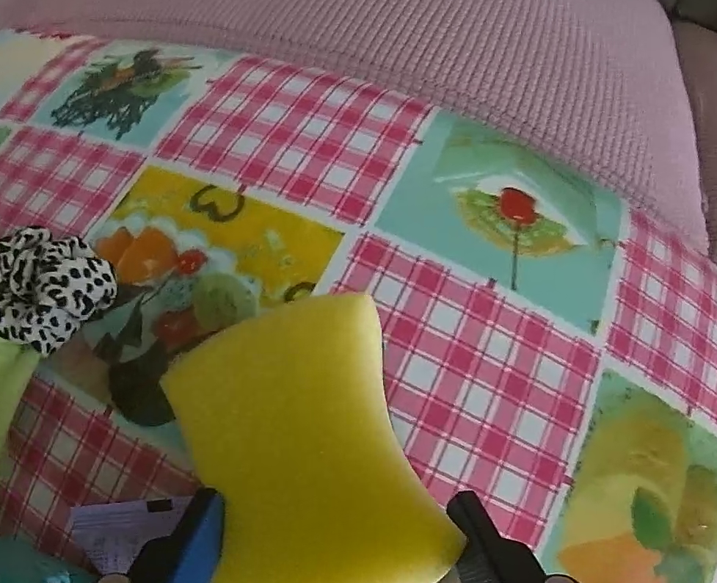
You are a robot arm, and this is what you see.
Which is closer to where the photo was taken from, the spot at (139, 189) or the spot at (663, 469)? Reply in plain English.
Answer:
The nearer one is the spot at (663, 469).
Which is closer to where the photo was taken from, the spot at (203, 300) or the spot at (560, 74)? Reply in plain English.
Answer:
The nearer one is the spot at (203, 300).
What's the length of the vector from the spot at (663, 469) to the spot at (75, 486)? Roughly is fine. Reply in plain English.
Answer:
Around 26 centimetres.
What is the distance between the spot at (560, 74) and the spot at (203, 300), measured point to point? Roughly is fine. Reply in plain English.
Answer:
roughly 29 centimetres
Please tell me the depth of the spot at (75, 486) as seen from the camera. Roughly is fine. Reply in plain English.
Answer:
About 15 centimetres.
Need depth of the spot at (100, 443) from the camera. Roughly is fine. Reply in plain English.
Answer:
16 centimetres.
